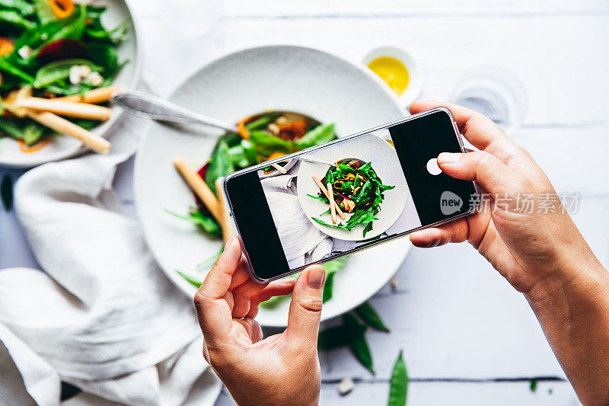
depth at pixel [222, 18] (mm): 637
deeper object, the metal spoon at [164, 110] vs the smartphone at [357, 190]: metal spoon
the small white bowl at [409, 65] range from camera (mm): 629
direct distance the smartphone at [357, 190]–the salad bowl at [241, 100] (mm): 174
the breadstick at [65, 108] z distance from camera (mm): 589
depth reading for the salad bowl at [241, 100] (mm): 601
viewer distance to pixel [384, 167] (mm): 487
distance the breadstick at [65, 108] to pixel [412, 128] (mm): 309
